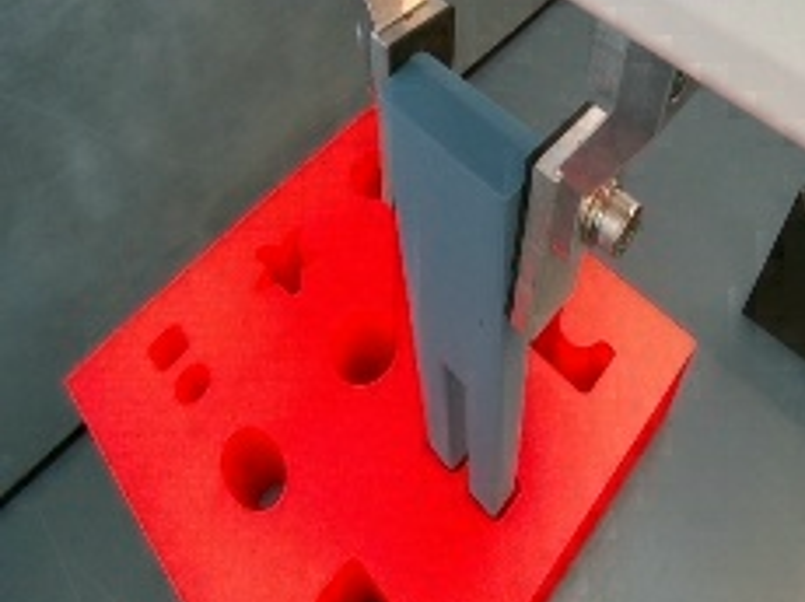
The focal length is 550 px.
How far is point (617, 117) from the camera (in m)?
0.10
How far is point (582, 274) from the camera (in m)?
0.29
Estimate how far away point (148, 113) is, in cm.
32.8
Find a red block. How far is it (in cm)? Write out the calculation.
Location: (281, 358)
Endpoints: (132, 322), (544, 593)
Size in pixels = sqrt((544 - 132)**2 + (593 - 322)**2) = 493 px
Real size ~ 23.4 cm
Distance = focal length * real size / size in pixels = 550 * 23.4 / 493 = 26.1 cm
